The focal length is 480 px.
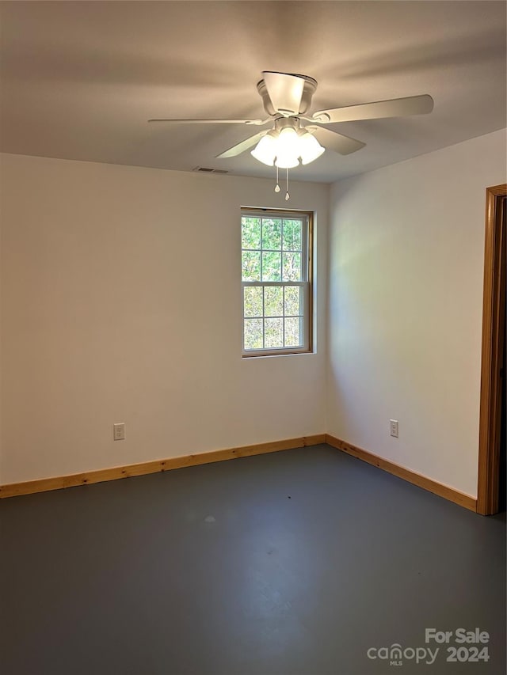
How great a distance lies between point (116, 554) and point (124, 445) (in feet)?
3.94

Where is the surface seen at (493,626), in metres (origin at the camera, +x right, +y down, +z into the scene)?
(1.03, 1.24, 2.04)

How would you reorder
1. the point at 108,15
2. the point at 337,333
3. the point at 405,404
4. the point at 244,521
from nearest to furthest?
the point at 108,15 → the point at 244,521 → the point at 405,404 → the point at 337,333

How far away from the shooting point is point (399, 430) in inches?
146

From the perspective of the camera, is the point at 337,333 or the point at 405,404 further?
the point at 337,333

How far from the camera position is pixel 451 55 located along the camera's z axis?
1.89 m

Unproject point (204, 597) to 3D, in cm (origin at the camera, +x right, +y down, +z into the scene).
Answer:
(-23, 124, 227)

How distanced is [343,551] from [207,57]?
2517 mm

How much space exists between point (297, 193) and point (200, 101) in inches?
81.5

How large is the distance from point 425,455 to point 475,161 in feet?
6.69

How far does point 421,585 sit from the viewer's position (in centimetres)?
233

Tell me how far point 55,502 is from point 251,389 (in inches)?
69.6

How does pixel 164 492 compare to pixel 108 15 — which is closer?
pixel 108 15

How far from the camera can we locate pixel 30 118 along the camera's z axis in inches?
101

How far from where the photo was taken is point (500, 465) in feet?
10.1

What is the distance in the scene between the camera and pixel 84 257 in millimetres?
3521

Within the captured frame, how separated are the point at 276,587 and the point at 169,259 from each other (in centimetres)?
249

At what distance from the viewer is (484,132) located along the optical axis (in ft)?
9.46

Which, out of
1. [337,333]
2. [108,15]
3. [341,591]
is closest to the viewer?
[108,15]

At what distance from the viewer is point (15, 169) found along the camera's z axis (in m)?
3.28

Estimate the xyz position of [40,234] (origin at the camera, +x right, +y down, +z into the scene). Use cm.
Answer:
(-151, -73, 338)

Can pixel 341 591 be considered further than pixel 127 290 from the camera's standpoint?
No

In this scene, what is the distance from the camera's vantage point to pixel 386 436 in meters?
3.85
